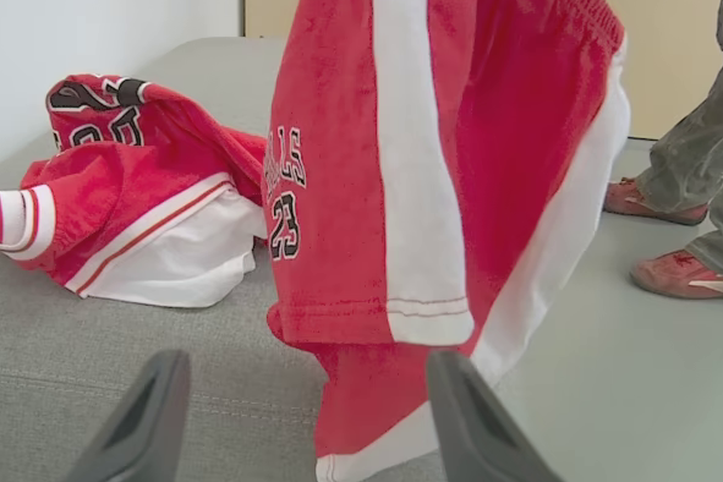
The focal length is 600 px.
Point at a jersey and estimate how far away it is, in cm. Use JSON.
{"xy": [127, 218], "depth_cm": 39.6}
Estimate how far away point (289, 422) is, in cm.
37.4
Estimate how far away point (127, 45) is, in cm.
100.4
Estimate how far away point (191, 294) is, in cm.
40.6
